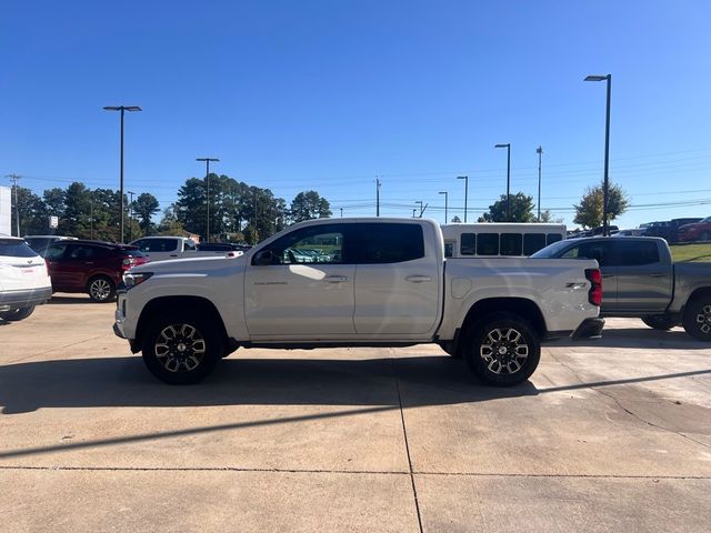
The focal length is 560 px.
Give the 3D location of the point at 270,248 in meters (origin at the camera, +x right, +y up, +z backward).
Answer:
(-0.99, 0.21, -6.52)

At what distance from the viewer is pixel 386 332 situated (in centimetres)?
652

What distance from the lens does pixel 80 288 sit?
15.9 m

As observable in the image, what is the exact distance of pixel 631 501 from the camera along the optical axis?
3.74m

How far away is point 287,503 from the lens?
3664 millimetres

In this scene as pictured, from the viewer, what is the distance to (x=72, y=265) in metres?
15.8

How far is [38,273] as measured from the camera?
10.7 metres

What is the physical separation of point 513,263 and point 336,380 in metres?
2.55

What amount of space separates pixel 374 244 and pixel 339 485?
3.23m

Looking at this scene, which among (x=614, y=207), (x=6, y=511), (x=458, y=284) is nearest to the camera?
(x=6, y=511)

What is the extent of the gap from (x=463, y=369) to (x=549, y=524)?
13.8ft

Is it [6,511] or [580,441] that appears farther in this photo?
[580,441]

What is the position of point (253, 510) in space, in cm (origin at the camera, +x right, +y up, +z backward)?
(-64, -155, -357)

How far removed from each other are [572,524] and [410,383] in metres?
3.45

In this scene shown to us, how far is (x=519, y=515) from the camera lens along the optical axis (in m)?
3.53

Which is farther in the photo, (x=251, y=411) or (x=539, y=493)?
(x=251, y=411)

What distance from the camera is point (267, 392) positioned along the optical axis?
6.32 metres

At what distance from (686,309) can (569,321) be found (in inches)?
212

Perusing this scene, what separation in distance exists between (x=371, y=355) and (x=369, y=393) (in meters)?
2.16

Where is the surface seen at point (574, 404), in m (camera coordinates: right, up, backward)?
(2.34, -1.48, -6.00)

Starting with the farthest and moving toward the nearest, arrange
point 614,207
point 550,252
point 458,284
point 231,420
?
point 614,207
point 550,252
point 458,284
point 231,420

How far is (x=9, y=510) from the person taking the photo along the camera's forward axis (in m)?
3.52

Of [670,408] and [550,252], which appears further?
[550,252]
